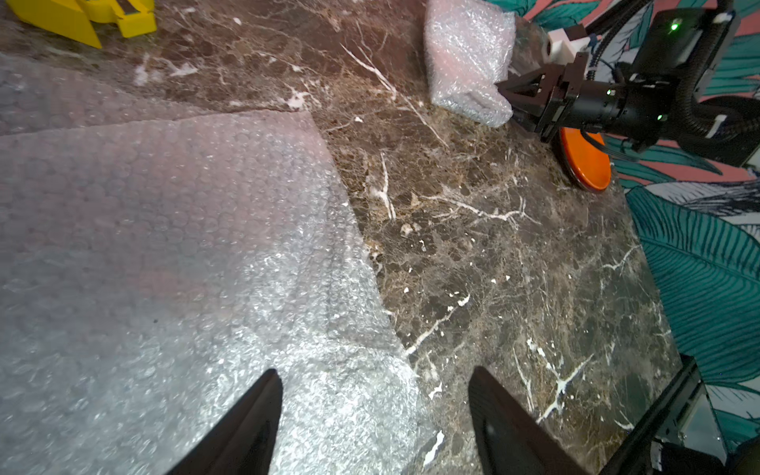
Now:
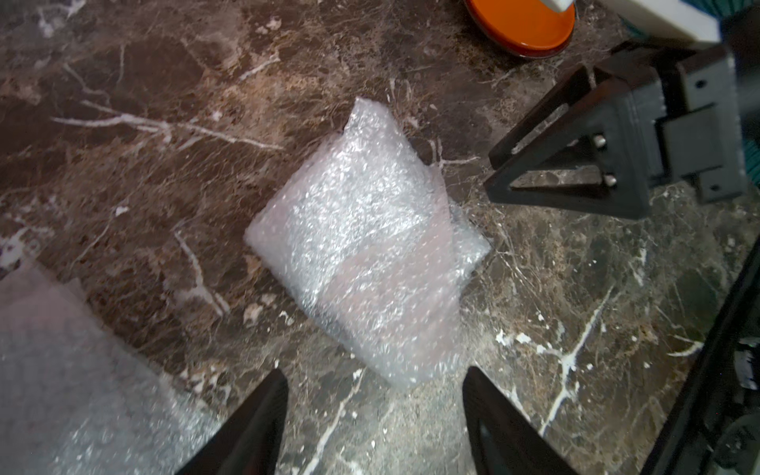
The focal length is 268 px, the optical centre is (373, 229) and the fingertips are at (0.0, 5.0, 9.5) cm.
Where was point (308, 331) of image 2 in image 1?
[432, 262]
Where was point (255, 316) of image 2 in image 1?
[407, 232]
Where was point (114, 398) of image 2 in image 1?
[327, 224]
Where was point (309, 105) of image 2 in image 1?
[466, 132]
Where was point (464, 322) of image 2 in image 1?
[512, 318]
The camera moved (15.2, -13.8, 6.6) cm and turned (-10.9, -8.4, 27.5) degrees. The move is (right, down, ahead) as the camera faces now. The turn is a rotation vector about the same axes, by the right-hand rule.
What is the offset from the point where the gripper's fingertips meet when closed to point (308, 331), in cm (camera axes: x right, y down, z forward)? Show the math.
Same point in image 1: (432, 262)
Lens distortion: small
Without the rotation = (432, 262) rotated by (10.9, 8.4, -27.5) degrees = (471, 171)
Disparity in x = 471 - 308 = 163 px
Pixels from centre = 471 - 373 = 98 px
Depth = (focal length · move right - pixels from centre · move ahead) / disparity = (268 · 15.2 - 98 · 6.6) / 163 = (4073.6 - 646.8) / 163 = 3426.8 / 163 = 21.0 cm
Right of the camera ≈ -5.1 cm
Down from the camera ≈ 7.4 cm
From the fingertips = (right, down, depth) - fingertips = (-5.1, 7.4, 21.0) - (0.0, 5.0, 9.5) = (-5.1, 2.4, 11.5) cm
Would closing now pinch that exact spot? no
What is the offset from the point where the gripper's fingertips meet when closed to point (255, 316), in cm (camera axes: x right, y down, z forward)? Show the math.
Same point in image 1: (407, 232)
Lens distortion: small
Without the rotation = (407, 232) rotated by (10.9, 8.4, -27.5) degrees = (433, 155)
Disparity in x = 433 - 255 = 178 px
Pixels from centre = 433 - 373 = 60 px
Depth = (focal length · move right - pixels from centre · move ahead) / disparity = (268 · 15.2 - 60 · 6.6) / 178 = (4073.6 - 396) / 178 = 3677.6 / 178 = 20.7 cm
Right of the camera ≈ -9.1 cm
Down from the camera ≈ 6.3 cm
From the fingertips = (right, down, depth) - fingertips = (-9.1, 6.3, 20.7) - (0.0, 5.0, 9.5) = (-9.1, 1.3, 11.2) cm
Would closing now pinch that exact spot? no
